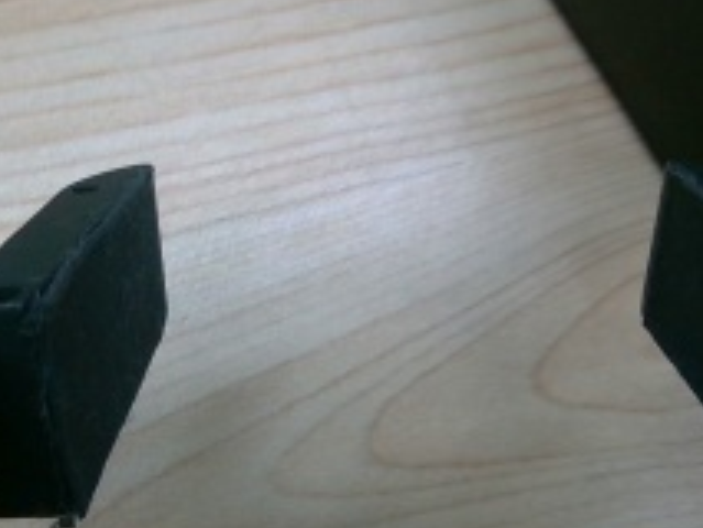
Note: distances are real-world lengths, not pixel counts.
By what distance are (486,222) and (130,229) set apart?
0.07 meters

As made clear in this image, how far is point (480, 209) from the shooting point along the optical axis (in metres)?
0.13

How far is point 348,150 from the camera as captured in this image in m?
0.14

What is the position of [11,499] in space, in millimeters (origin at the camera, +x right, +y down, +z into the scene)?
(-35, 24, 76)

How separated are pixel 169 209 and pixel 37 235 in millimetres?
50

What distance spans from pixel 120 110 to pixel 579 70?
3.69 inches

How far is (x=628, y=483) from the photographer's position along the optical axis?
113 mm

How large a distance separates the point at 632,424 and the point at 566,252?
32 millimetres

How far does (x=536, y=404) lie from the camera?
118 millimetres

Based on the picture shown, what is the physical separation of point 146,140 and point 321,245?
4.1 centimetres

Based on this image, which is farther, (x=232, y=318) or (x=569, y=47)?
(x=569, y=47)

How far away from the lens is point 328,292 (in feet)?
0.41

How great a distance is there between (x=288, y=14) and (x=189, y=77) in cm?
2.6

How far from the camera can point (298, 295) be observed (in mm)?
125

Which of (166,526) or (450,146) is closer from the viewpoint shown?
(166,526)

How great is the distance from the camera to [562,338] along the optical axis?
0.403 ft

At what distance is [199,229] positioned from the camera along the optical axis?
130 millimetres

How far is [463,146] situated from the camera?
5.45 inches

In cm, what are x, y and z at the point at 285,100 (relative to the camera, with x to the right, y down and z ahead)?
(-1.3, -3.3, 14.2)

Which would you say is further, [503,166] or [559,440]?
[503,166]

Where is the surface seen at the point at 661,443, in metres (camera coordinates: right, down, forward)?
(0.050, 0.029, 0.116)
